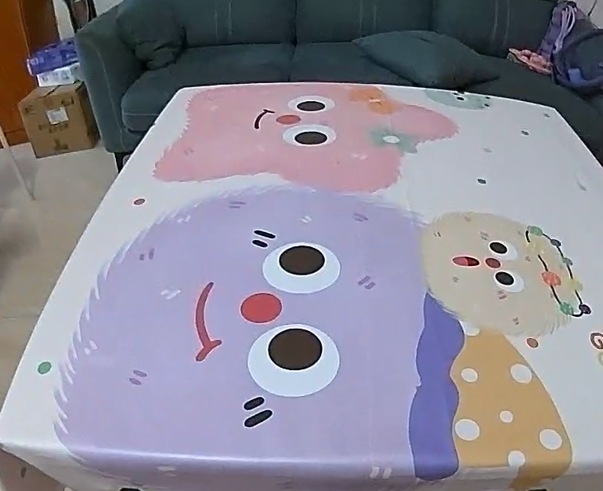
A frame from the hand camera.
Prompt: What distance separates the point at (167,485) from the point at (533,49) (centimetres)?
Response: 219.9

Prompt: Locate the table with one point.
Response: (526,164)

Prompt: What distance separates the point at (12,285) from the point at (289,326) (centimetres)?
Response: 142.3

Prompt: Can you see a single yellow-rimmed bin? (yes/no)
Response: no

